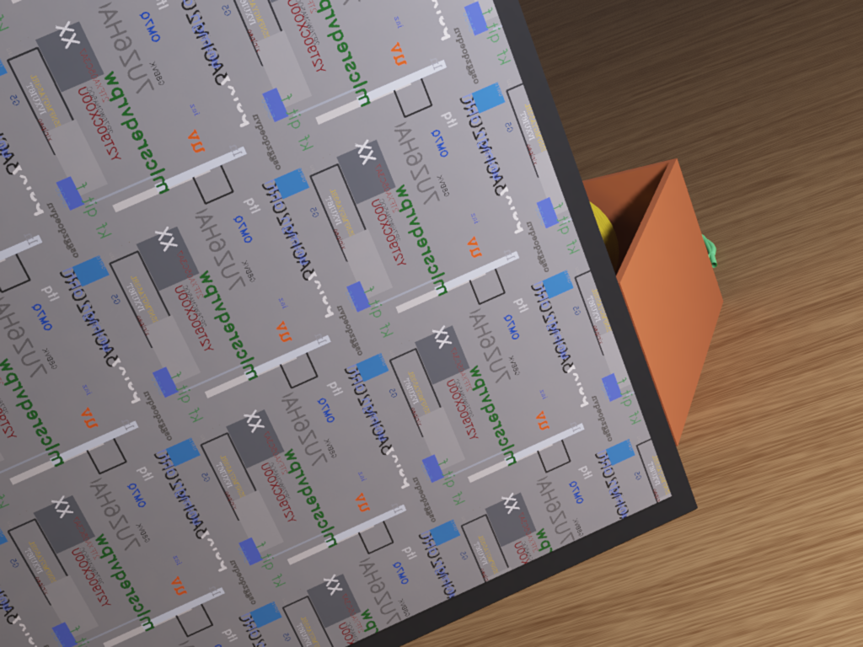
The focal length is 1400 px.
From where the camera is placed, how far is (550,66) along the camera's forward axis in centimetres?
191.1

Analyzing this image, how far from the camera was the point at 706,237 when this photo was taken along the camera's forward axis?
3.871ft

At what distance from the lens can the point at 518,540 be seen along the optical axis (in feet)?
1.889

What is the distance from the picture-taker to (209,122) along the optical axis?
0.497 meters

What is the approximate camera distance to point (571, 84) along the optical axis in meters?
1.783

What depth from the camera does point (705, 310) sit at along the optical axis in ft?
3.313

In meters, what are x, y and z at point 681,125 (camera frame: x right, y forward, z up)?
(0.263, 1.470, 0.208)

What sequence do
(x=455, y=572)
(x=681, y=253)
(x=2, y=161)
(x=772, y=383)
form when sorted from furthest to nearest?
(x=681, y=253)
(x=772, y=383)
(x=455, y=572)
(x=2, y=161)

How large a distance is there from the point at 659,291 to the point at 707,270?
128 millimetres

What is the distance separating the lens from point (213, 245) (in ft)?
1.677

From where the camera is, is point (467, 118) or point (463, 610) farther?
point (463, 610)

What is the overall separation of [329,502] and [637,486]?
0.129 meters

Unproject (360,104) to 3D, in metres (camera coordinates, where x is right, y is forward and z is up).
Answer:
(-0.026, 0.506, 0.079)

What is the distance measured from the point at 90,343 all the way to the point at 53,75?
9.8 cm

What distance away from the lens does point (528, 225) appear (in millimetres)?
534

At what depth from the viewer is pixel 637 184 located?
1029 millimetres

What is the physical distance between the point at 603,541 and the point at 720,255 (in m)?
0.592

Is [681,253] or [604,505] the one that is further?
[681,253]

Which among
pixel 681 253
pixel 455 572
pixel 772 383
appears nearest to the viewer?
pixel 455 572

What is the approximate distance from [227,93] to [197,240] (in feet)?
0.180

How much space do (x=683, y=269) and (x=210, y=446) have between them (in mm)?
520

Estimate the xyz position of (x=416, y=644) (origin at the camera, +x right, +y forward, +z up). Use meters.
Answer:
(-0.009, 0.805, -0.185)
